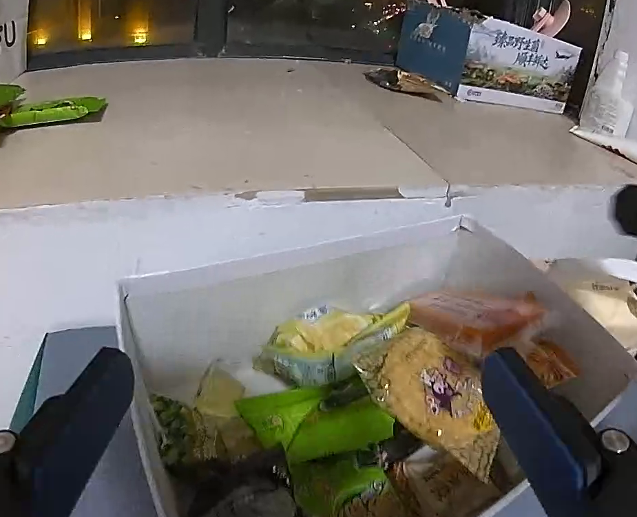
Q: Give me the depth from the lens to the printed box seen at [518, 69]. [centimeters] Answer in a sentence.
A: From where the picture was taken, the printed box seen at [518, 69] is about 65.4 cm away.
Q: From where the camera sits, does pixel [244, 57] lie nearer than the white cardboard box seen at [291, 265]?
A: No
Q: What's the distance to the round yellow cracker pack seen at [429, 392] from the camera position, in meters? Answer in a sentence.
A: The round yellow cracker pack seen at [429, 392] lies at roughly 0.215 m from the camera.
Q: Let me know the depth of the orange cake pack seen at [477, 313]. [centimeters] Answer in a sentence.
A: The orange cake pack seen at [477, 313] is at a depth of 25.7 cm.
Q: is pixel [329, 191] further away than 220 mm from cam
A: Yes
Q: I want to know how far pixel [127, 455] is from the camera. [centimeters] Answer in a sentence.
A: In this image, the depth of pixel [127, 455] is roughly 25.8 cm.
